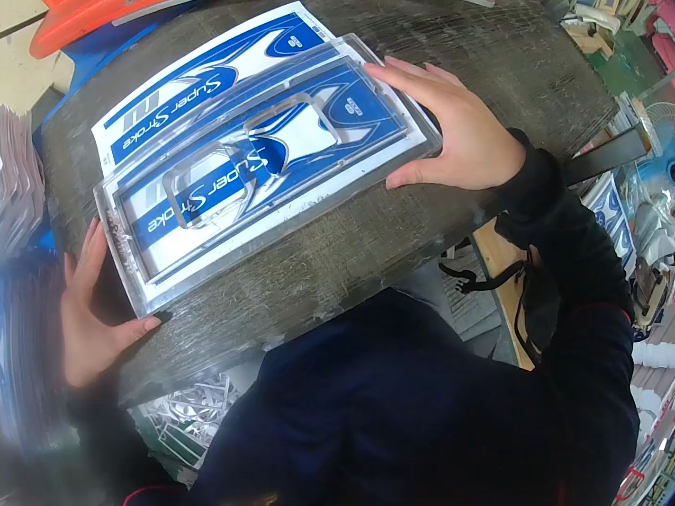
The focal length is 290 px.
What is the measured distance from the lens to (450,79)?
23.6 centimetres

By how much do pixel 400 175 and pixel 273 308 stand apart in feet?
0.509

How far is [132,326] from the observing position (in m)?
0.212

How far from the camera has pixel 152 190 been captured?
0.764 feet

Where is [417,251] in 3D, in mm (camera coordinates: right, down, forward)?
(71, -2, 253)

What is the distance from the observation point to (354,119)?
247mm

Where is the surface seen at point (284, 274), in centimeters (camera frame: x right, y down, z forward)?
(-4.6, 1.9, 24.7)

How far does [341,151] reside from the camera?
24.3 centimetres

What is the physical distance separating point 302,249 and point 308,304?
47 millimetres

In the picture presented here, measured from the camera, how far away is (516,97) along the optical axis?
26.4 centimetres

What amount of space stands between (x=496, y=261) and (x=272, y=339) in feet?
1.822

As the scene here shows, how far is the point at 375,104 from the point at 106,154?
11.86 inches

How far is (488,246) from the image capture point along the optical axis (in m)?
0.598

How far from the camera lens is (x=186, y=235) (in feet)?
0.771

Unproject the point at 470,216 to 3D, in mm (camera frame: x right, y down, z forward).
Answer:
(127, -33, 255)

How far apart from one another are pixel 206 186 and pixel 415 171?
186mm

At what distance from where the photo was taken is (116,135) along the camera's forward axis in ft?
0.798

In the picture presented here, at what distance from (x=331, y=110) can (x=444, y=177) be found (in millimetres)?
117
